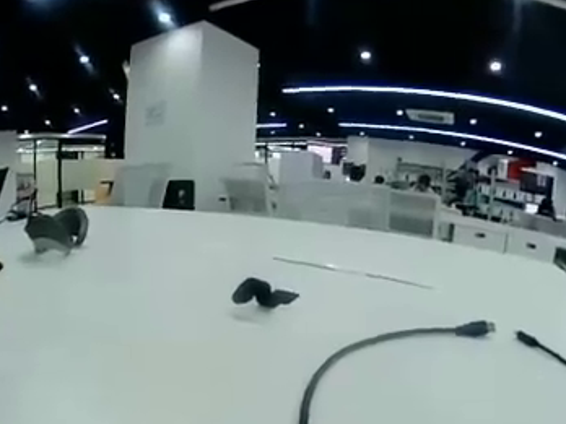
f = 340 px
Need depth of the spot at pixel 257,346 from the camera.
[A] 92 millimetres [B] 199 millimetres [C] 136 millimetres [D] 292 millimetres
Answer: [D]
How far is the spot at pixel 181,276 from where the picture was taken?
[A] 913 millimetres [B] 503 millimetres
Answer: [B]
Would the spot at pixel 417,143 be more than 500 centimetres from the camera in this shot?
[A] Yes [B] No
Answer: [A]
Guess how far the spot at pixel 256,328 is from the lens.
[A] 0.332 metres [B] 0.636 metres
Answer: [A]
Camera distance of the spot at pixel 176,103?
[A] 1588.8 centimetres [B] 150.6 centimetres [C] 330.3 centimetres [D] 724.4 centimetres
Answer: [C]
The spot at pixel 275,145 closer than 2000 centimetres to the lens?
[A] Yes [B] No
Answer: [A]
